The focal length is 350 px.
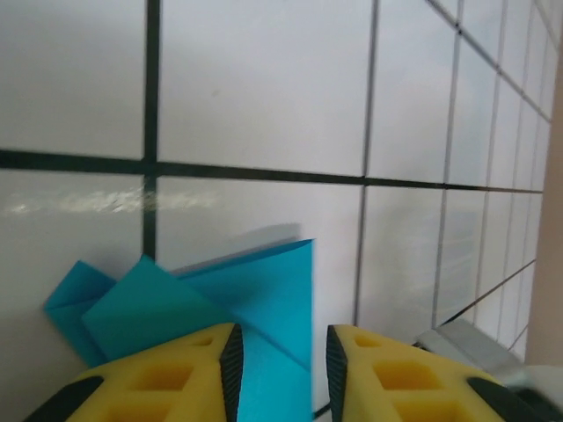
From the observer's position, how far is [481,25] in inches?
9.83

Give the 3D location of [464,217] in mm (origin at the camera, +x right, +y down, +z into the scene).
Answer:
(139, 3, 261)

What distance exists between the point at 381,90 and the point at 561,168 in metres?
0.535

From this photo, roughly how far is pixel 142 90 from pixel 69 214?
0.034 metres

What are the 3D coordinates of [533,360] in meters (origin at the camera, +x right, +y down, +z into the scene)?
(0.423, 0.245, 0.574)

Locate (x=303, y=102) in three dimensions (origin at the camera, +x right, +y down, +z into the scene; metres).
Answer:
(0.009, -0.039, 0.124)

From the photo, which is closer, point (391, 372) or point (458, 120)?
point (391, 372)

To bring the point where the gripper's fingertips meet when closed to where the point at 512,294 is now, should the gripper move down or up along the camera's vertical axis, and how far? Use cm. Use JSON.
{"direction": "down", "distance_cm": 6.6}

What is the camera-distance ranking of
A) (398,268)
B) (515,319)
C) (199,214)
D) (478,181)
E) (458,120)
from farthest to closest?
1. (515,319)
2. (478,181)
3. (458,120)
4. (398,268)
5. (199,214)

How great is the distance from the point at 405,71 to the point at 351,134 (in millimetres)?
59

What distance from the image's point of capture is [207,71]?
0.095 m

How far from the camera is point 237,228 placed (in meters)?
0.108

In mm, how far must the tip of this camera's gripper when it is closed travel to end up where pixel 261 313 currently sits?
22

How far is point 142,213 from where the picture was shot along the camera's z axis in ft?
0.283

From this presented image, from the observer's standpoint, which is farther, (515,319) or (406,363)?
(515,319)

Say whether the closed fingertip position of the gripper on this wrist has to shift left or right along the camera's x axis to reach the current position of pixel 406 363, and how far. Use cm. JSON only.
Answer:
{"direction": "right", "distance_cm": 2.4}

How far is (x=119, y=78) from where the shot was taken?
0.260ft

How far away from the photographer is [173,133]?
0.295 feet

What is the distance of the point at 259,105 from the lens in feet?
0.360

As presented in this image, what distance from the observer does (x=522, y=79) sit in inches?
13.96

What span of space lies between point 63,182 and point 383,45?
144 mm

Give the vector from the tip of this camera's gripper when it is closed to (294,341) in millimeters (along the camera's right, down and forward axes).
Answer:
(4, 13, 33)

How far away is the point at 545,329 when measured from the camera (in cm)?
55.9

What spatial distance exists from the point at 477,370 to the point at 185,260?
0.073 meters

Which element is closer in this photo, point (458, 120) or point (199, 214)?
point (199, 214)

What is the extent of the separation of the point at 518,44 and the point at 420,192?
0.806ft

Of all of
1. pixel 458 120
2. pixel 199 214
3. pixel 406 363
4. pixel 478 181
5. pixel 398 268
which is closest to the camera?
pixel 406 363
